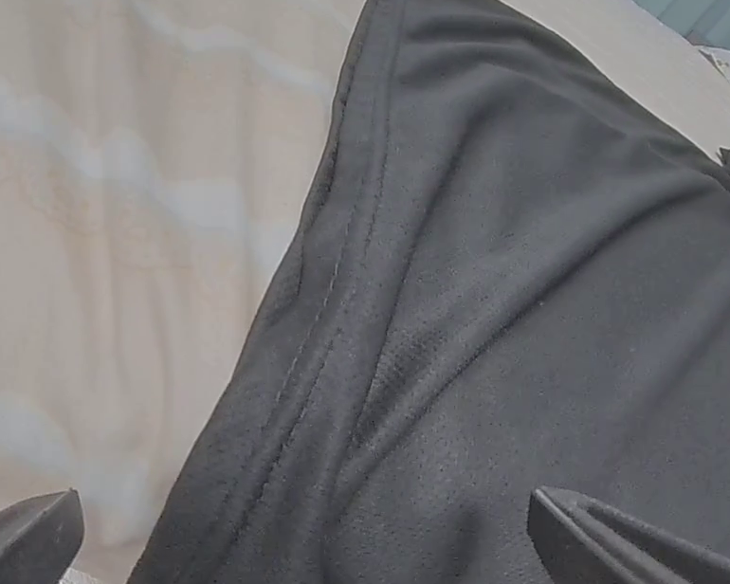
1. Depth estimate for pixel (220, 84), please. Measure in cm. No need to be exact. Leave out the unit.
16
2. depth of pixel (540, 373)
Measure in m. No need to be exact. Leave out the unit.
0.16
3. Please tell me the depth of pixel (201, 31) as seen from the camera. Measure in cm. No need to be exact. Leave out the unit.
17
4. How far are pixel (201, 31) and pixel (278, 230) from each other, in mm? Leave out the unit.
98
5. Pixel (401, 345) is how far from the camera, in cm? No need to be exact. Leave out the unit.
14
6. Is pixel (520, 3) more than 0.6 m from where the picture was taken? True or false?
False.
